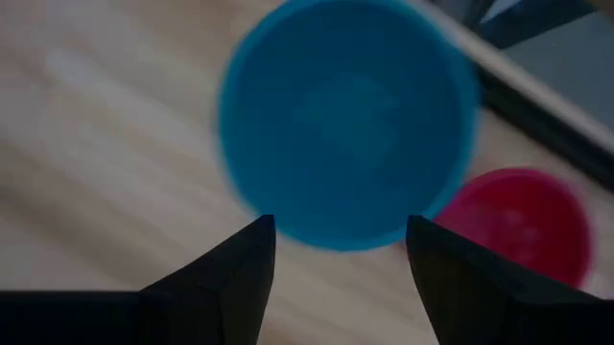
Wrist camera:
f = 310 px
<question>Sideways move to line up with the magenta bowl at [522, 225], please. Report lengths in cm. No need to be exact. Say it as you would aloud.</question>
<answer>Sixteen centimetres to the right.</answer>
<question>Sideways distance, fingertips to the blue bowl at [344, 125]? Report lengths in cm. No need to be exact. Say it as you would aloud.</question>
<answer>Two centimetres to the right.</answer>
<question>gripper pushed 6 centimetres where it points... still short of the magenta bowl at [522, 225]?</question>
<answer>Yes.</answer>
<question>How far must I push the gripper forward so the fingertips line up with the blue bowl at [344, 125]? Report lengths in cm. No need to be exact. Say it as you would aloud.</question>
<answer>Fifteen centimetres.</answer>
